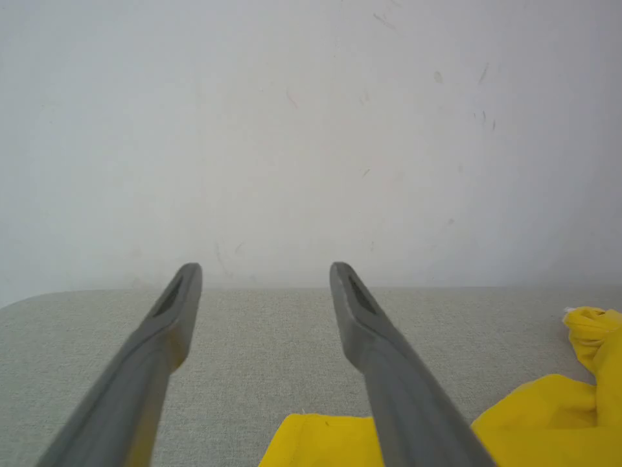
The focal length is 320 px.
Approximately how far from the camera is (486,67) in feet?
1.48

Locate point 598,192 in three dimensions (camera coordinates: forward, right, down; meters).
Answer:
(0.562, 0.473, -0.067)

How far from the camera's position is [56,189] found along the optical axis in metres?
0.46

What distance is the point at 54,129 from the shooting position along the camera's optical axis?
42.3cm

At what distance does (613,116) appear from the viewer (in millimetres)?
502

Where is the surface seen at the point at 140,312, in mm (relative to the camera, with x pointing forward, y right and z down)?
(362, -201, 94)

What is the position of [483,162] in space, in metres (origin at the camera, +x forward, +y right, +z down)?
(0.515, 0.262, -0.109)

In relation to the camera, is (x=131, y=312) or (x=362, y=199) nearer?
(x=131, y=312)

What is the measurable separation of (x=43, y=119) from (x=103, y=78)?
0.372ft

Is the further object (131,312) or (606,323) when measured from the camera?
(131,312)

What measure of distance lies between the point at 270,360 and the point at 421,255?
37.4 cm

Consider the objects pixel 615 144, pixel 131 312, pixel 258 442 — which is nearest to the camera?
pixel 258 442

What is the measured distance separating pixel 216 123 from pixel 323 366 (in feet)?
1.14

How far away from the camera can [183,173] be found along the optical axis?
18.66 inches

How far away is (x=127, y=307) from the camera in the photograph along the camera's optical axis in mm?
369

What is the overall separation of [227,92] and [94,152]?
222 mm

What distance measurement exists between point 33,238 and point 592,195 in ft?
3.09

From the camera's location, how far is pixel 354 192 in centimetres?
51.6

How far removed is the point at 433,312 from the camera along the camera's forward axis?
388mm

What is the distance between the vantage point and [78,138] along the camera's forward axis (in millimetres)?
433

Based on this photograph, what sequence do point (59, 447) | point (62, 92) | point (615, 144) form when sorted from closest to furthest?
point (59, 447) → point (62, 92) → point (615, 144)

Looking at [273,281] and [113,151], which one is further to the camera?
[273,281]

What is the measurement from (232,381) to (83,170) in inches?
15.92
